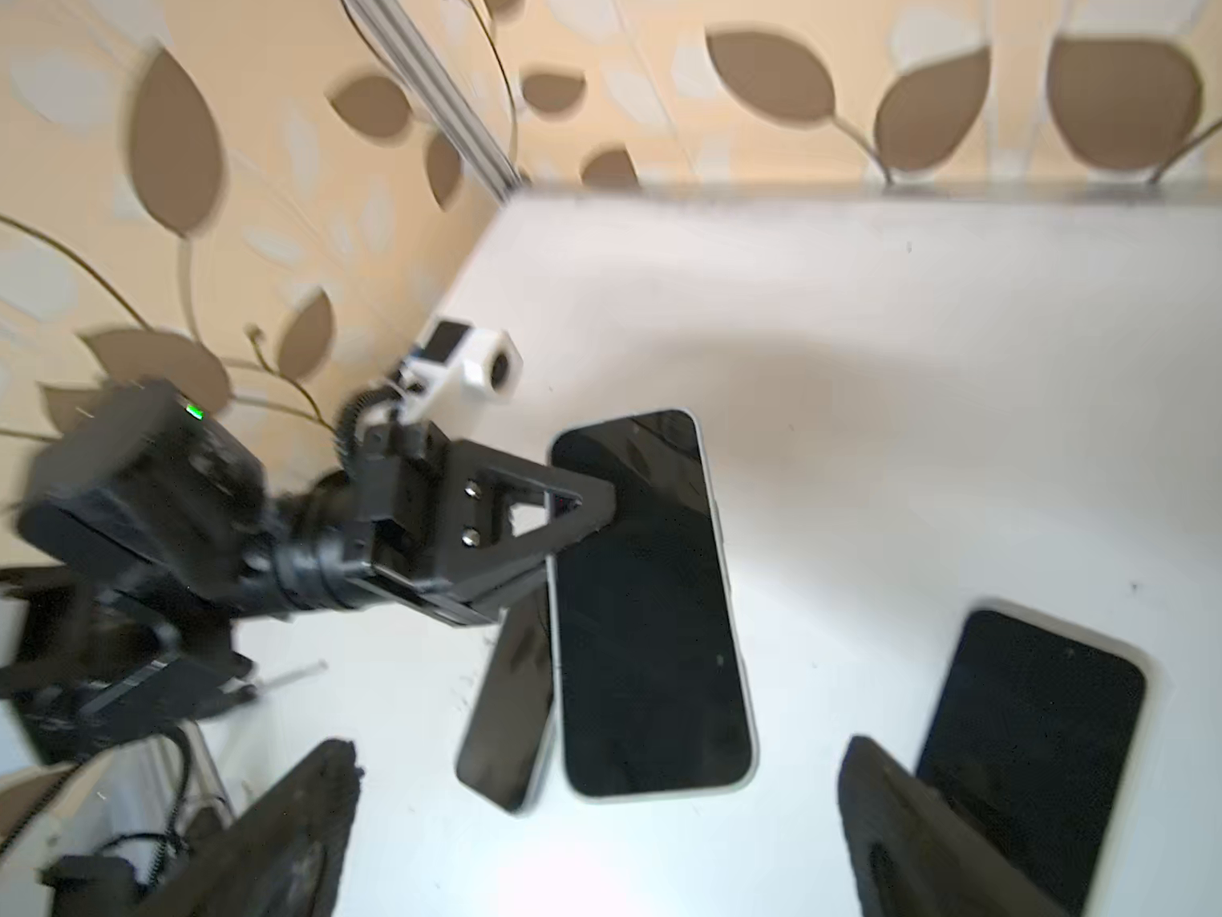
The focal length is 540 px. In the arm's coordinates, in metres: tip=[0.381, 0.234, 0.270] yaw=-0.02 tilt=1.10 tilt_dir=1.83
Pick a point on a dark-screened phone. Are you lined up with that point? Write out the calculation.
Dark-screened phone: at (648, 610)
Going straight down, the gripper lands at: (819, 804)
Offset right in the image ≈ -0.030 m
Offset up in the image ≈ 0.061 m
Image right, in the arm's axes = (cos(yaw), sin(yaw)) = (cos(-0.02), sin(-0.02)) = (1.000, -0.020)
Image up, in the arm's axes = (-sin(yaw), cos(yaw)) = (0.020, 1.000)
Move = offset right · image right + offset up · image up = -0.030 · (1.000, -0.020) + 0.061 · (0.020, 1.000) = (-0.029, 0.062) m
Target = tip + move = (0.381, 0.234) + (-0.029, 0.062) = (0.352, 0.296) m
Length of the move = √((-0.029)² + 0.062²) = 0.068 m
Lined up (within 0.02 m)? 0.068 ≥ 0.02, so no
